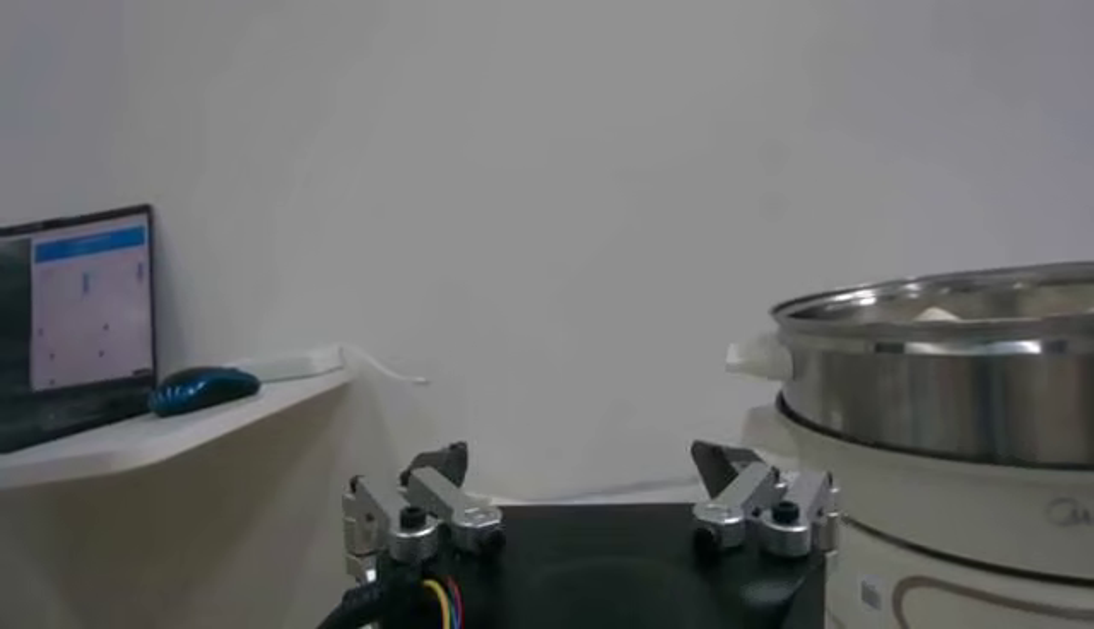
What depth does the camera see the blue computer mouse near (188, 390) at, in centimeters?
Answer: 48.5 cm
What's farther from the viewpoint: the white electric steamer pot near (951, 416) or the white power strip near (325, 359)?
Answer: The white power strip
